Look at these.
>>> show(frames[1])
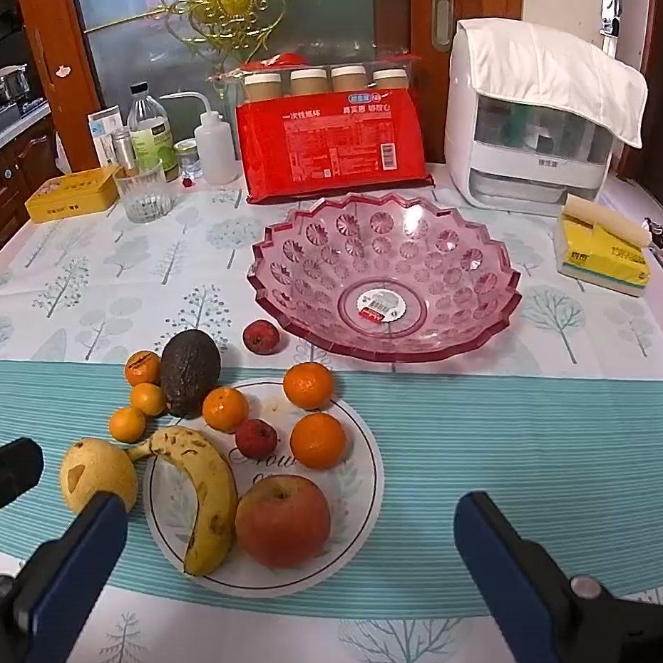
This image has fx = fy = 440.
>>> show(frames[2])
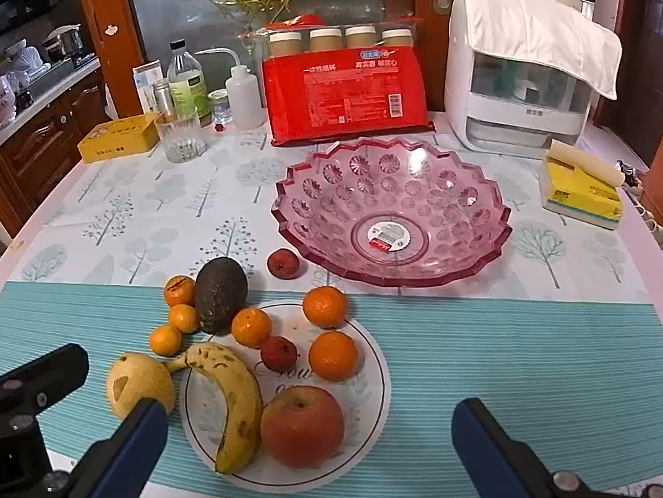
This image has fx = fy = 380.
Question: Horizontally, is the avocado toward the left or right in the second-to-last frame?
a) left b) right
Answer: a)

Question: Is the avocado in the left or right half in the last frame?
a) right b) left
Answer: b)

